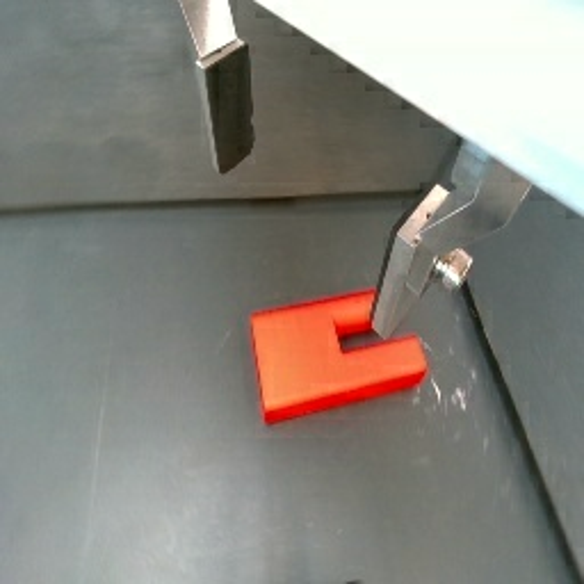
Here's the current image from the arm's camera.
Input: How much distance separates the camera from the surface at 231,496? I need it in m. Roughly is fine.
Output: 0.19 meters
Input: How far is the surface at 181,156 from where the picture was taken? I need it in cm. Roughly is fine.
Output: 27 centimeters
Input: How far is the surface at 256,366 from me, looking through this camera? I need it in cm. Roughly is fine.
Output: 23 centimeters
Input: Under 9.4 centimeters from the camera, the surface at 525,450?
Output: no
